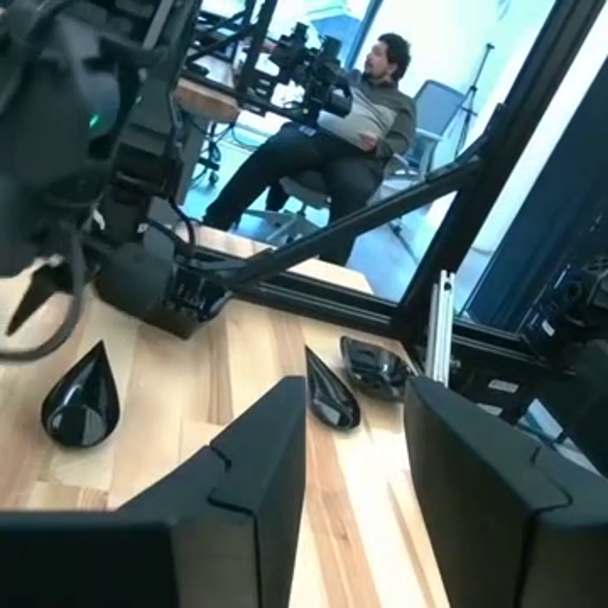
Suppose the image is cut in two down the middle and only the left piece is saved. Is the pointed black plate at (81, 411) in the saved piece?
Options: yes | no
yes

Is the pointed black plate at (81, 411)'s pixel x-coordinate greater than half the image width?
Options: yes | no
no

